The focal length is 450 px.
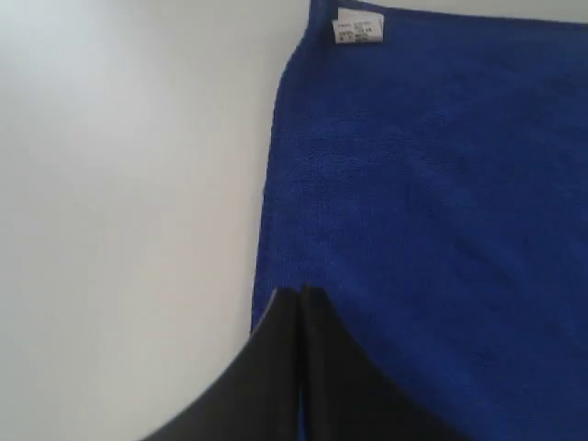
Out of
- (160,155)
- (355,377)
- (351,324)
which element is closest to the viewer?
(355,377)

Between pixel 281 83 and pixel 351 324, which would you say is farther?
pixel 281 83

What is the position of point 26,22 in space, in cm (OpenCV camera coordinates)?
(-16.3, -10.9, 28.0)

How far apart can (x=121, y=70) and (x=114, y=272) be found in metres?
0.117

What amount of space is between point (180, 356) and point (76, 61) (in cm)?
17.9

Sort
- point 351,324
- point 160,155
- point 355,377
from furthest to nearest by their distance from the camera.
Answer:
point 160,155
point 351,324
point 355,377

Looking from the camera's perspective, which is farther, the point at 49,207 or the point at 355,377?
the point at 49,207

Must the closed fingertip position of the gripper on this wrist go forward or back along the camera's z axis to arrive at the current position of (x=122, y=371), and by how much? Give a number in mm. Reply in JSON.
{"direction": "forward", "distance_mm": 88}

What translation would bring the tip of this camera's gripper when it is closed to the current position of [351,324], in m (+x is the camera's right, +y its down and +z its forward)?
(0.023, 0.021, 0.073)

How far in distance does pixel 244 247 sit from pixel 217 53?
11.7cm

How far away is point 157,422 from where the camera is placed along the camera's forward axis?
0.199 meters

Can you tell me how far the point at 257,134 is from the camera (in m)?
0.246

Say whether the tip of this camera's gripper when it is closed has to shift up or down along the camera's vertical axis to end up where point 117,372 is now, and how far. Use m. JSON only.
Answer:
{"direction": "down", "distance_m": 0.047}

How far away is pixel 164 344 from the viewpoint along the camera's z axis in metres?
0.211

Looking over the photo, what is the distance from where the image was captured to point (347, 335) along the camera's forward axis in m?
0.091

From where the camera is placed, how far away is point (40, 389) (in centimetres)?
20.6

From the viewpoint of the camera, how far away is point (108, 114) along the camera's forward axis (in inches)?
9.92

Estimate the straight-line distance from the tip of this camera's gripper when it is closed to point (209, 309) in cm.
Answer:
10.7

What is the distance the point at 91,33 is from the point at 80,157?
0.083 m

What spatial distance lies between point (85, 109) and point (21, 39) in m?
0.069

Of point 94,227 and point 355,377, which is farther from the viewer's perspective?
point 94,227

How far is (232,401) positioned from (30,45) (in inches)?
11.00

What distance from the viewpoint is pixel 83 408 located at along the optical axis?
0.203 metres

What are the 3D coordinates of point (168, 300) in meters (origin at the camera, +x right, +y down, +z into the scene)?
(-0.060, 0.049, 0.218)

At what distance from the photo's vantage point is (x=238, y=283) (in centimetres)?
22.0

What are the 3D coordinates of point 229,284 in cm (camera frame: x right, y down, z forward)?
(-3.1, 4.1, 22.0)

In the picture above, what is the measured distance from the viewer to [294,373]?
3.18 inches
